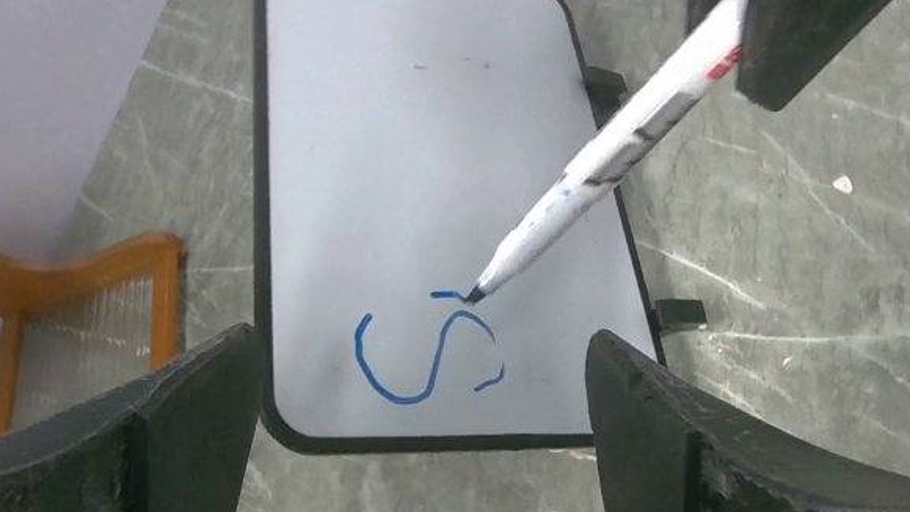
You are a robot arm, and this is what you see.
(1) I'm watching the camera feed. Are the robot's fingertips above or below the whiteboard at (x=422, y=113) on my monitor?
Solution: below
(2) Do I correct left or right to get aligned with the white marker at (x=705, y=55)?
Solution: right
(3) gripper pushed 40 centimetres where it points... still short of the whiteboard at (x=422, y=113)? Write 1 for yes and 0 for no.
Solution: 0
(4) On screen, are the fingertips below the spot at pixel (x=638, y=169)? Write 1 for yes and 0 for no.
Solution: 1
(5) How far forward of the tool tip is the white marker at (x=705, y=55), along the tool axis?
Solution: ~2.8 centimetres
